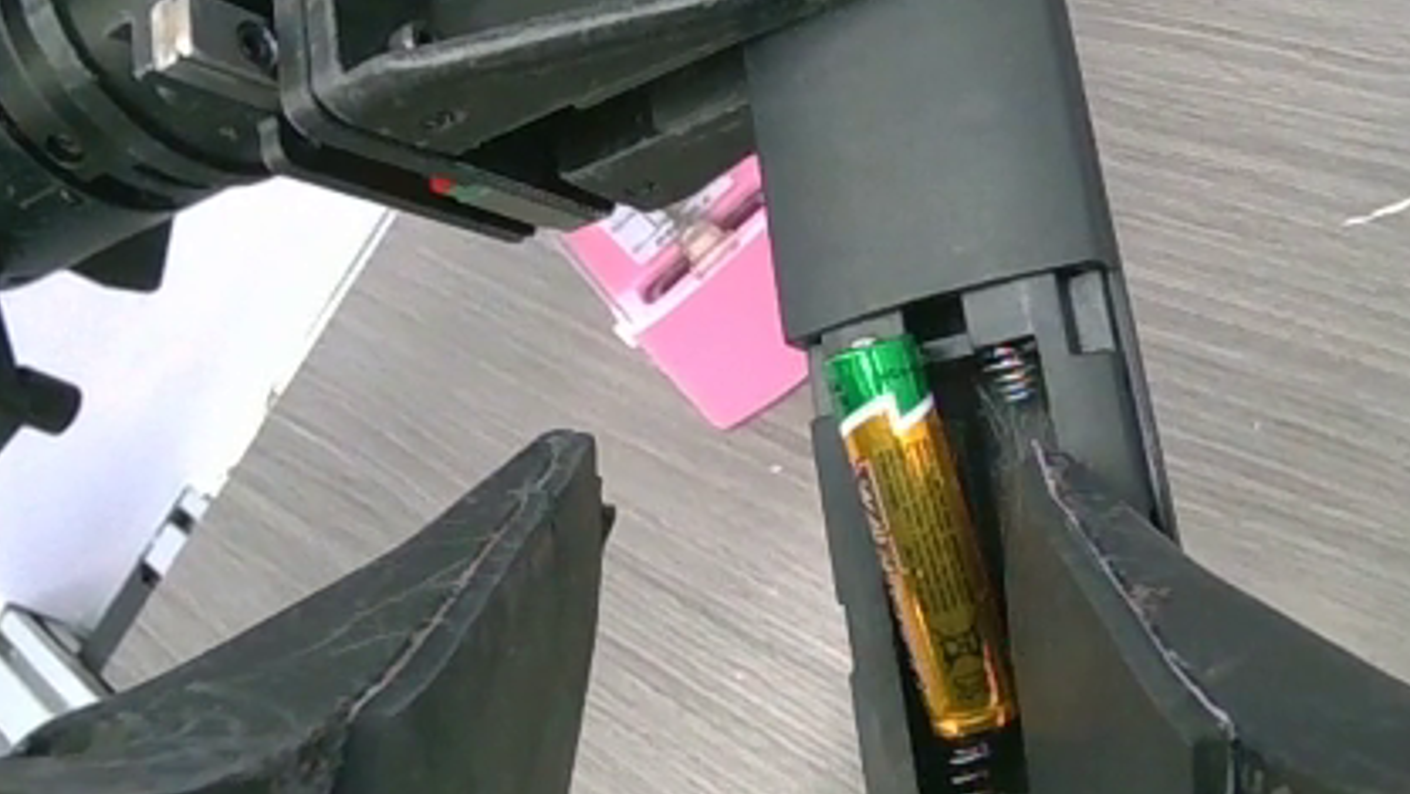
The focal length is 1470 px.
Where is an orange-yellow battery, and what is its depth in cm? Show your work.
Pixel: (914, 501)
Opposite edges: (868, 342), (983, 734)
Apparent span = √((983 - 868)² + (734 - 342)²) = 409 px
Physical span ≈ 4.3 cm
Depth = focal length · physical span / apparent span = 1470 · 4.3 / 409 = 15.5 cm
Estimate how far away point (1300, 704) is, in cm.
8.2
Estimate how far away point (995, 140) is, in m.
0.160
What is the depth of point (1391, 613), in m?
0.404
